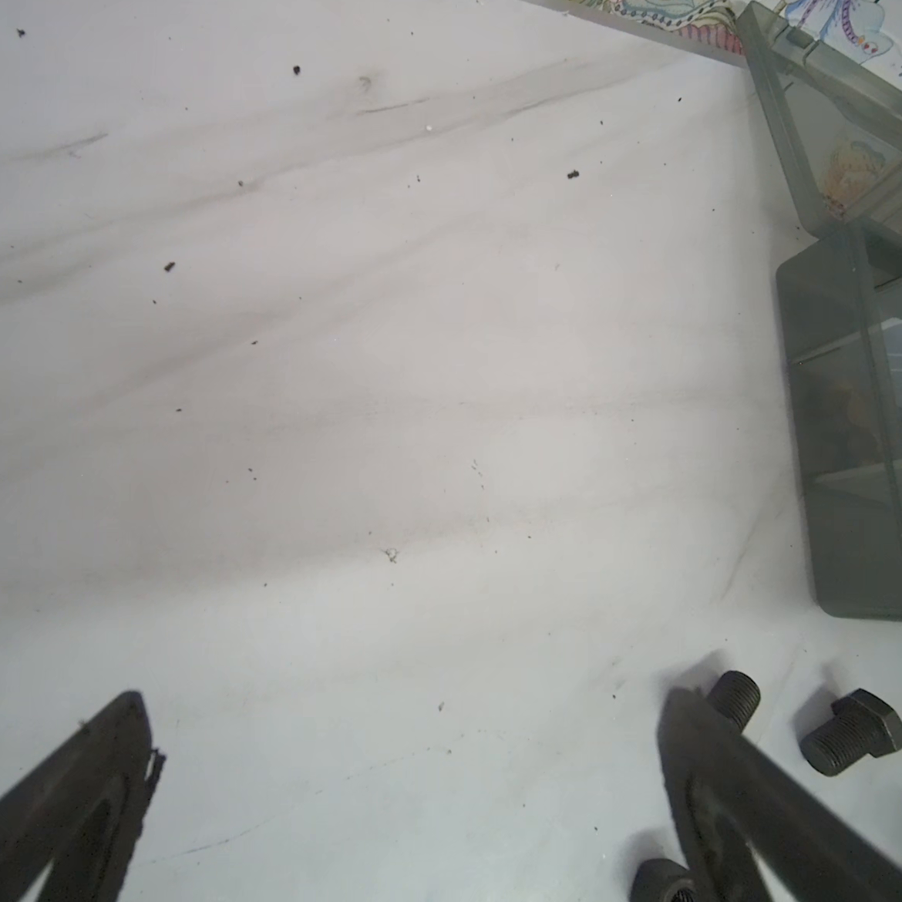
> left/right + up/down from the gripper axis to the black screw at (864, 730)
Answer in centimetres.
The sideways and vertical offset from the gripper's axis to the black screw at (864, 730) is 20.0 cm to the right and 12.4 cm down.
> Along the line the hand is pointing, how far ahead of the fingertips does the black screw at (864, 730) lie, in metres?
0.083 m or so.
